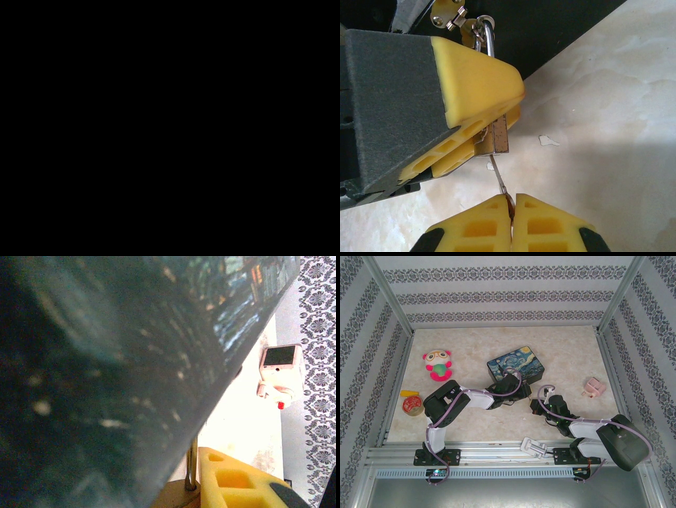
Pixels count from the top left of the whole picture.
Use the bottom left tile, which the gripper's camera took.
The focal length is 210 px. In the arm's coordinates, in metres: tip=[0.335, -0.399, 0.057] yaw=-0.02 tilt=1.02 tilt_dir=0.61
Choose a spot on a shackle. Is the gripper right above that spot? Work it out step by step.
Shackle: pixel (191, 461)
Going straight down, the gripper lands at: (110, 446)
Error right in the image: about -0.001 m
Error up in the image: about 0.002 m
Image right, in the arm's axes = (cos(yaw), sin(yaw)) = (cos(-0.02), sin(-0.02)) = (1.000, -0.020)
Image up, in the arm's axes = (-sin(yaw), cos(yaw)) = (0.020, 1.000)
Move = error right * image right + error up * image up = -0.001 * (1.000, -0.020) + 0.002 * (0.020, 1.000) = (-0.001, 0.002) m
New position = tip + move = (0.335, -0.399) + (-0.001, 0.002) = (0.334, -0.397) m
Length of the move = sqrt((-0.001)^2 + 0.002^2) = 0.002 m
Lined up (within 0.02 m)? 0.002 < 0.02, so yes
